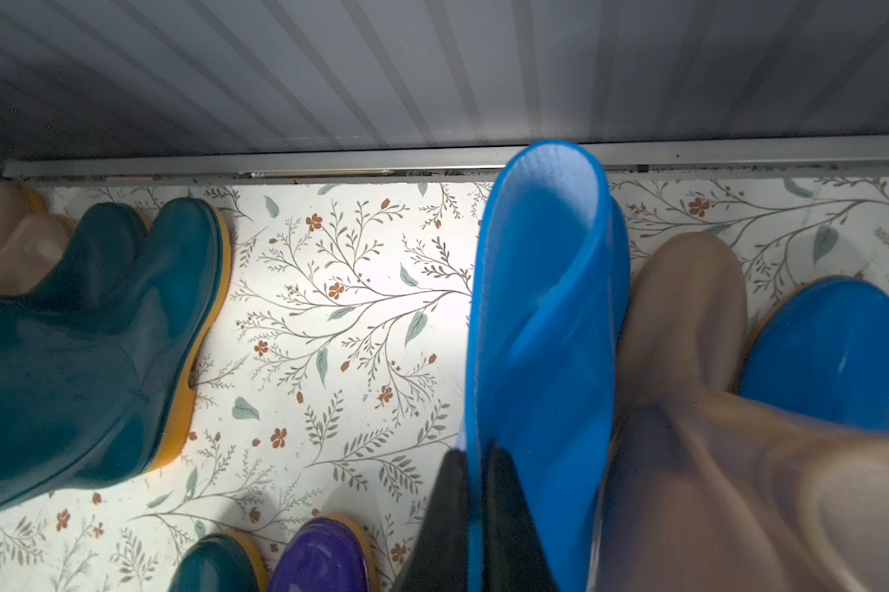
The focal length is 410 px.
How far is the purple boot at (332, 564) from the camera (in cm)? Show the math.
True span ~ 7.0 cm
Endpoints: (278, 564), (373, 564)
Span in the image = 373 - 278 = 95 px
Distance from the camera = focal length * true span / span in the image = 410 * 7.0 / 95 = 30.2 cm
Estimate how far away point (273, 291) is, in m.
0.412
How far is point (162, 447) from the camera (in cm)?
36.2
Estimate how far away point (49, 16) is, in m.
0.305
